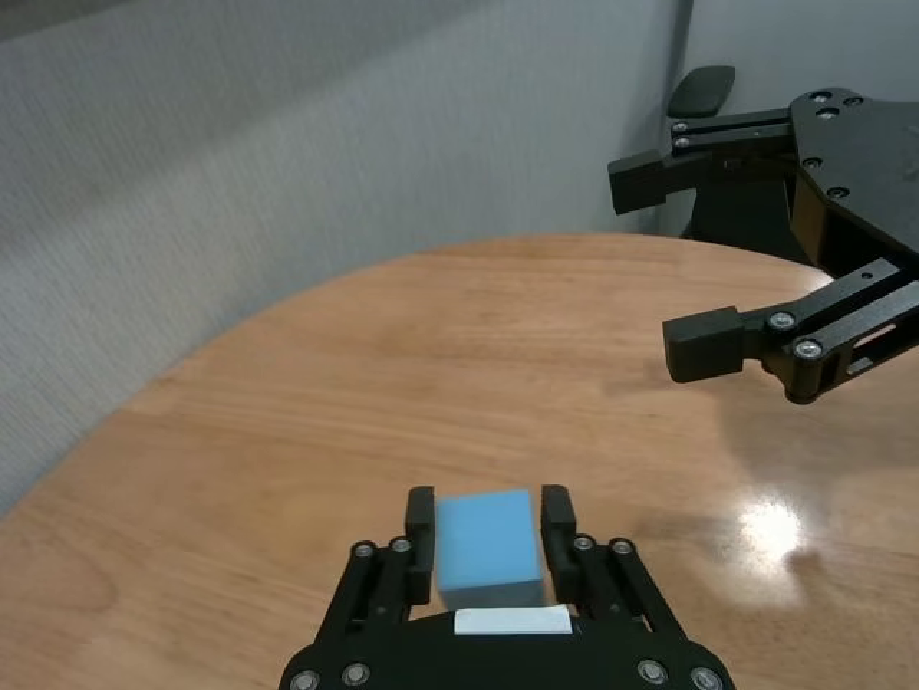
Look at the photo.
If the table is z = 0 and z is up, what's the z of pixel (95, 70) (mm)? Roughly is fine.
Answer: Measured up from the table, pixel (95, 70) is at 183 mm.
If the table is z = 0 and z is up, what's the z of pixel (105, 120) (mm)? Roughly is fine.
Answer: Relative to the table, the height of pixel (105, 120) is 158 mm.
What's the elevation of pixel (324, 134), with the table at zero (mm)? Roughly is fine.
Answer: Pixel (324, 134) is 81 mm above the table.
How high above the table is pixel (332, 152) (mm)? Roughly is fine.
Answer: Relative to the table, the height of pixel (332, 152) is 64 mm.
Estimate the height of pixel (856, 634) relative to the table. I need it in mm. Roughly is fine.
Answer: Measured up from the table, pixel (856, 634) is at 0 mm.
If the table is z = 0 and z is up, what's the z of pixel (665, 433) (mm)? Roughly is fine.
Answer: Relative to the table, the height of pixel (665, 433) is 0 mm.
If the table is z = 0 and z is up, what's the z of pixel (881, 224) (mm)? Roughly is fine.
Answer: Relative to the table, the height of pixel (881, 224) is 155 mm.
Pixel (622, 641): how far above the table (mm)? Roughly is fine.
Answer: Pixel (622, 641) is 125 mm above the table.
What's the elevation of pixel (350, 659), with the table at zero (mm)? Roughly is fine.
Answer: Measured up from the table, pixel (350, 659) is at 133 mm.
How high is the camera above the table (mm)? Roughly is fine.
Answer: The lens's height over the table is 243 mm.
